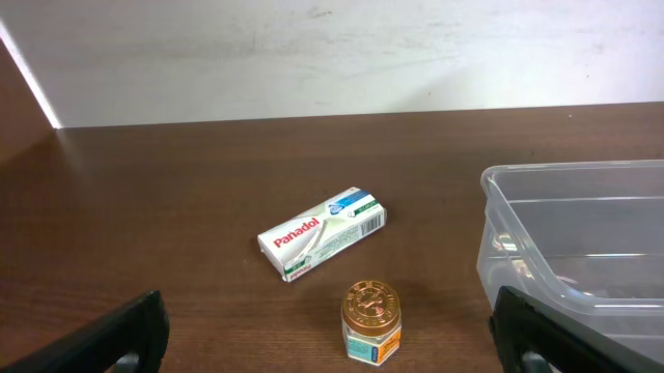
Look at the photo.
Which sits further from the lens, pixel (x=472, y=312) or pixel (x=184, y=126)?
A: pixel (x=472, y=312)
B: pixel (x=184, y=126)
B
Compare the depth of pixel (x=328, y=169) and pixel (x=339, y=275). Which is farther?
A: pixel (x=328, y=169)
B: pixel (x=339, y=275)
A
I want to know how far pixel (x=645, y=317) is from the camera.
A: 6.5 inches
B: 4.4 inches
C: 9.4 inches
A
